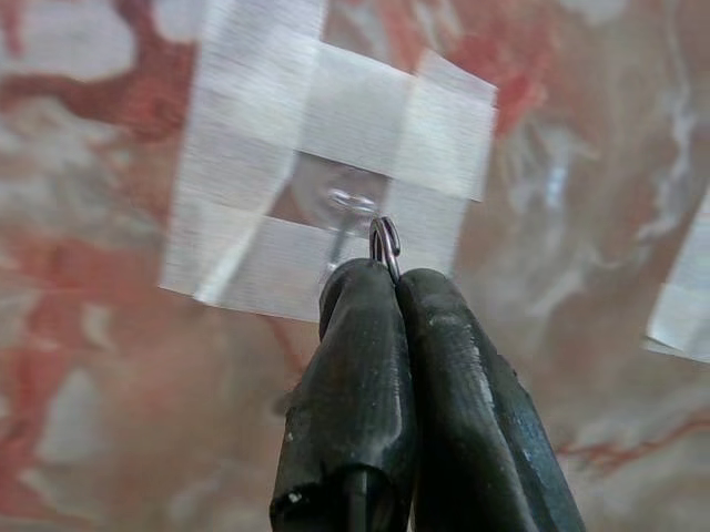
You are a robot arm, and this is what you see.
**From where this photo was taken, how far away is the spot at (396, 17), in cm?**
15.1cm.

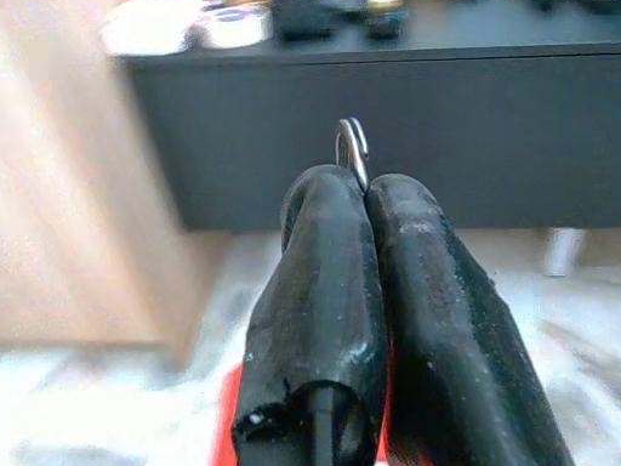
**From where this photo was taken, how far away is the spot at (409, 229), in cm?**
6.9cm.

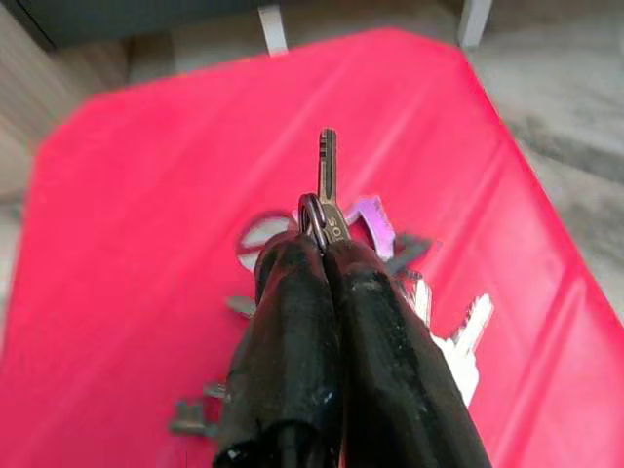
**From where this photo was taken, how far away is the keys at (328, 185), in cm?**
13.6cm.

